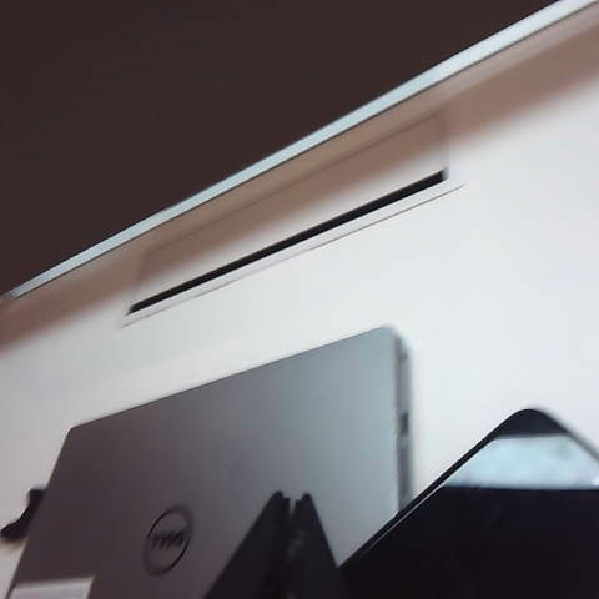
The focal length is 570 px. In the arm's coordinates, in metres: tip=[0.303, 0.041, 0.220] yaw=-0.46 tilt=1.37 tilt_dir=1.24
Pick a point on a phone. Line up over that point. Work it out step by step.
Phone: at (533, 517)
Spot straight below the gripper: below the picture
Offset right in the picture ≈ -0.001 m
Offset up in the picture ≈ 0.067 m
Picture right, in the arm's axes = (cos(yaw), sin(yaw)) = (cos(-0.46), sin(-0.46)) = (0.896, -0.444)
Picture up, in the arm's axes = (-sin(yaw), cos(yaw)) = (0.444, 0.896)
Move = offset right × picture right + offset up × picture up = -0.001 × (0.896, -0.444) + 0.067 × (0.444, 0.896) = (0.029, 0.060) m
New position = tip + move = (0.303, 0.041) + (0.029, 0.060) = (0.332, 0.101) m
Distance to move = √(0.029² + 0.060²) = 0.067 m
Lined up to begin with (within 0.02 m)? 0.067 ≥ 0.02, so no
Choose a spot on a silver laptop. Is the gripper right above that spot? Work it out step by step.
Silver laptop: at (161, 483)
Spot straight below the gripper: below the picture
Offset right in the picture ≈ -0.244 m
Offset up in the picture ≈ 0.140 m
Picture right, in the arm's axes = (cos(yaw), sin(yaw)) = (cos(-0.46), sin(-0.46)) = (0.896, -0.444)
Picture up, in the arm's axes = (-sin(yaw), cos(yaw)) = (0.444, 0.896)
Move = offset right × picture right + offset up × picture up = -0.244 × (0.896, -0.444) + 0.140 × (0.444, 0.896) = (-0.156, 0.234) m
New position = tip + move = (0.303, 0.041) + (-0.156, 0.234) = (0.147, 0.275) m
Distance to move = √((-0.156)² + 0.234²) = 0.281 m
Lined up (within 0.02 m)? 0.281 ≥ 0.02, so no
